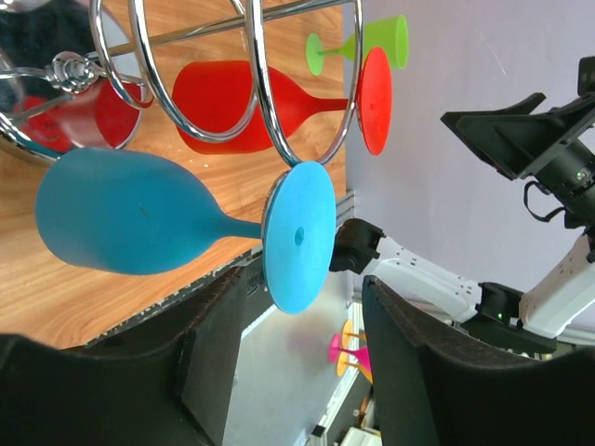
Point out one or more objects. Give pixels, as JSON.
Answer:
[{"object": "wine glass rack", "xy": [70, 68]}]

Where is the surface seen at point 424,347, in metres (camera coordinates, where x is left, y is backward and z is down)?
(-0.024, -0.070, 0.023)

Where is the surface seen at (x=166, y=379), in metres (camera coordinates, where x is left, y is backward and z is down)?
(0.024, -0.063, 0.027)

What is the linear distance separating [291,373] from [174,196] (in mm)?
606

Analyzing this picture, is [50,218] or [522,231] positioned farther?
[522,231]

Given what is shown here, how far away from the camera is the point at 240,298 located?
130 millimetres

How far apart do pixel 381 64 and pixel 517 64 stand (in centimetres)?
62.3

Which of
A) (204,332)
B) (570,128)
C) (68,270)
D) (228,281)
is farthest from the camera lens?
(570,128)

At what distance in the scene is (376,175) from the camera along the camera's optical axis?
2.992ft

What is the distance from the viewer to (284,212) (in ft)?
0.515

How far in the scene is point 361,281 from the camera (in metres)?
0.999

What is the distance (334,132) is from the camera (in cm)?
80.4

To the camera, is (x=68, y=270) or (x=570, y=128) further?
(x=570, y=128)

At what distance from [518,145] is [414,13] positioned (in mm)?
555

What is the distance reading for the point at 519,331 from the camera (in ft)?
1.864

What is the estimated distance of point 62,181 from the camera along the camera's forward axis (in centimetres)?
20.9

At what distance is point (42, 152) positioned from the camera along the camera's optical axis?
272mm

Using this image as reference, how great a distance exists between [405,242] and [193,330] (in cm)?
89.8
